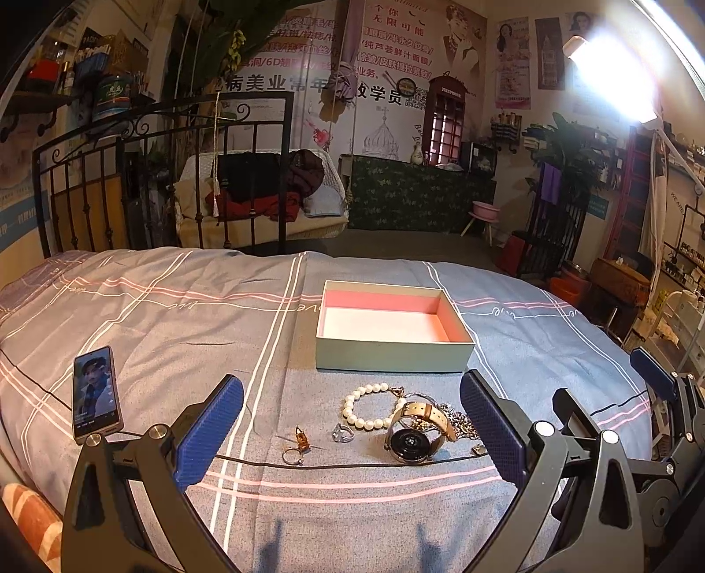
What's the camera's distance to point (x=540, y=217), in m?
Point (x=540, y=217) is at a depth of 1.63 m.
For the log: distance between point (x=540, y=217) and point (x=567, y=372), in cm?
The distance from point (x=540, y=217) to point (x=567, y=372) is 185 cm.
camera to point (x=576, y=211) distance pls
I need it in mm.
From the viewpoint of this photo, point (x=576, y=211) is 1876 mm away.
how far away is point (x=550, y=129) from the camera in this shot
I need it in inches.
From where the picture was taken, point (x=550, y=129) is about 72 in away.
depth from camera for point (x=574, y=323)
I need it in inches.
Point (x=574, y=323) lies at roughly 18 in from the camera.
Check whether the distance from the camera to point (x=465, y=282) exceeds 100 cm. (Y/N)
N
